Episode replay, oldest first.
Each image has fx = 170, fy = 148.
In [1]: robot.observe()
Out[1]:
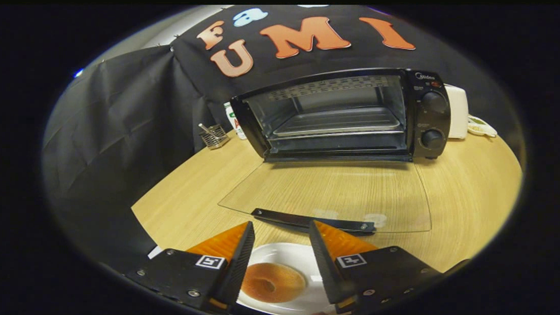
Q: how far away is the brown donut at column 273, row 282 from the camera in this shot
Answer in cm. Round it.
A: 13 centimetres.
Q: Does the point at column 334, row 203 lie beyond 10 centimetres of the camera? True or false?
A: True.
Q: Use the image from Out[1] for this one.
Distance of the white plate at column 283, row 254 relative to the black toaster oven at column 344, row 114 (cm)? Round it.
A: 35 centimetres.
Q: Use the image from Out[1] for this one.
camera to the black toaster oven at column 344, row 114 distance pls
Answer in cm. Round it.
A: 36 centimetres.
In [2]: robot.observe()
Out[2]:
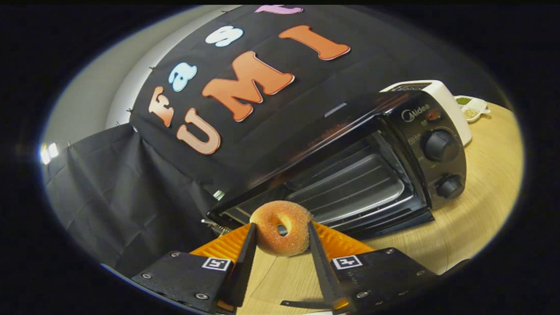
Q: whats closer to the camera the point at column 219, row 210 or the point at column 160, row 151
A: The point at column 219, row 210.
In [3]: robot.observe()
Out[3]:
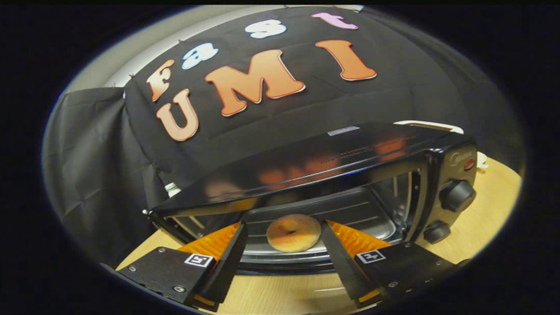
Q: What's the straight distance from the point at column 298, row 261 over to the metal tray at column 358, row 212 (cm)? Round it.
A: 11 centimetres.
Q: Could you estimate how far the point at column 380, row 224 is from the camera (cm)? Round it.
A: 16 centimetres.
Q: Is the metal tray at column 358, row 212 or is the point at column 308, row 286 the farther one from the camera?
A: The metal tray at column 358, row 212.
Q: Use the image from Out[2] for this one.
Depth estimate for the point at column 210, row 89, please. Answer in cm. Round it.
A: 76 centimetres.
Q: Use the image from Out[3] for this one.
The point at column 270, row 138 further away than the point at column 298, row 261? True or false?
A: True.
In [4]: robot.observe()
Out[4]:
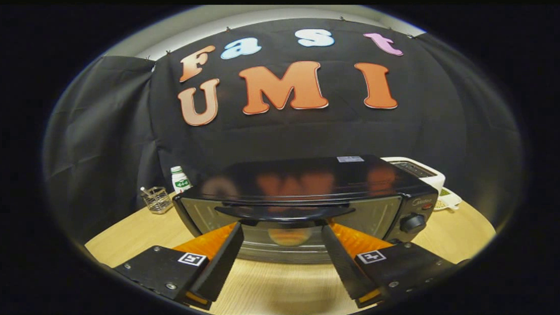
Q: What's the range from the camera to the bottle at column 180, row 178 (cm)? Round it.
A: 51 centimetres.
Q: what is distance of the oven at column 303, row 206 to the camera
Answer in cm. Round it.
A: 17 centimetres.
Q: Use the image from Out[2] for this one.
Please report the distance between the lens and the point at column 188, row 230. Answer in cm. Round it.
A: 93 centimetres.
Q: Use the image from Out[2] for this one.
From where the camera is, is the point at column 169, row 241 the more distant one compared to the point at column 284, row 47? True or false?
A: True.
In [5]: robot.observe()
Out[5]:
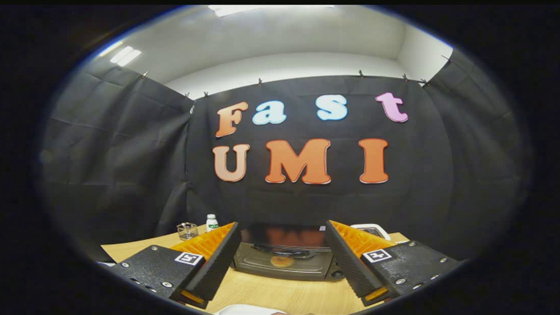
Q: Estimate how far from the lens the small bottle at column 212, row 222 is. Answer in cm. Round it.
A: 67 centimetres.
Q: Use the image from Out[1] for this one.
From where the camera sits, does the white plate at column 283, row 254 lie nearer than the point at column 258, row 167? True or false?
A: True.
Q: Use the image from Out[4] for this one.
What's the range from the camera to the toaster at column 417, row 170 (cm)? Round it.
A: 35 centimetres.
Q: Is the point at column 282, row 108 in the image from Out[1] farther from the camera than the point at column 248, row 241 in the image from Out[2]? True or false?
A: True.
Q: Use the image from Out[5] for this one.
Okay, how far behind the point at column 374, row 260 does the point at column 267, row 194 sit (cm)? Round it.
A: 94 centimetres.
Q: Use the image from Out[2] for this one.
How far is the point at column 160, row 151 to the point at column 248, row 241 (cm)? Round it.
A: 137 centimetres.
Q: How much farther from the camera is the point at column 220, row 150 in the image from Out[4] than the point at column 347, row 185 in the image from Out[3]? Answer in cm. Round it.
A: 79 centimetres.
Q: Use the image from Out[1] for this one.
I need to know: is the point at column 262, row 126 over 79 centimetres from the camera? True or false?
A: False.
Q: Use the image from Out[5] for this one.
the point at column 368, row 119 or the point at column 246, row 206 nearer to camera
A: The point at column 368, row 119.
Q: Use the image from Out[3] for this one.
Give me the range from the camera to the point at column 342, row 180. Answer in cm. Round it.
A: 10 centimetres.
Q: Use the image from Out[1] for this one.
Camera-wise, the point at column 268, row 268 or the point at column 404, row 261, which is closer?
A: The point at column 404, row 261.
